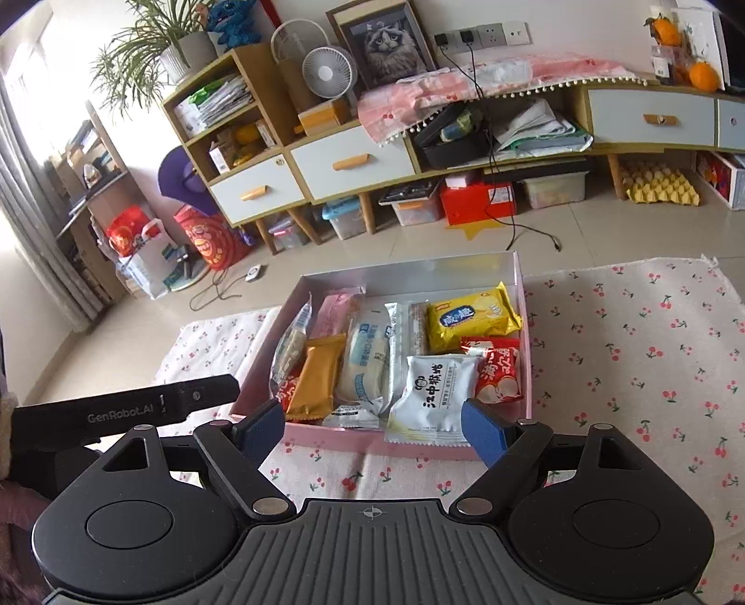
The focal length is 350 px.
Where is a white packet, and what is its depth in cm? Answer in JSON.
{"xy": [438, 381], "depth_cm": 23.9}
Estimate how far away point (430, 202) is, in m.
1.049
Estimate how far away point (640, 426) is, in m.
0.194
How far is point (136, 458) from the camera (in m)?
0.071
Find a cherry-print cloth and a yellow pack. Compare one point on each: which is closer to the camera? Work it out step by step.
Cherry-print cloth: pixel (637, 347), depth: about 23.7 cm
Yellow pack: pixel (482, 313), depth: about 29.8 cm
Compare the depths: 23.7 < 29.8
Answer: cherry-print cloth
